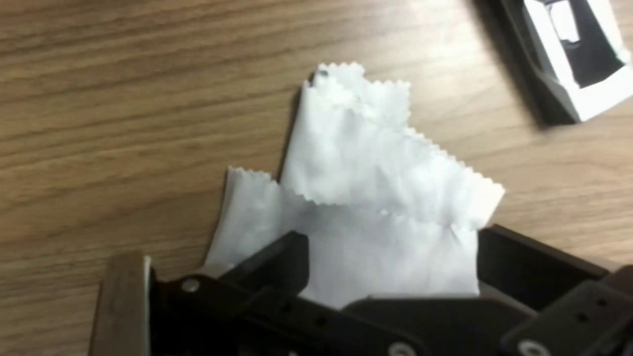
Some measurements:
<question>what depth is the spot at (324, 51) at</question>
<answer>~6.1 in</answer>
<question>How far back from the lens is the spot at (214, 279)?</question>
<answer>~4.3 in</answer>
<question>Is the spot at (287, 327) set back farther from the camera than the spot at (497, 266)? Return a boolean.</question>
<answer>false</answer>
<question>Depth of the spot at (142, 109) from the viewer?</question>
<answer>~6.1 in</answer>
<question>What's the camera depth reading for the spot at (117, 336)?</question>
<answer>~3.3 in</answer>
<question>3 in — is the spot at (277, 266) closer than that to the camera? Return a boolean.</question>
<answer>false</answer>
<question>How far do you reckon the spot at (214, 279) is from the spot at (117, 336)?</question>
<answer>~1.2 in</answer>
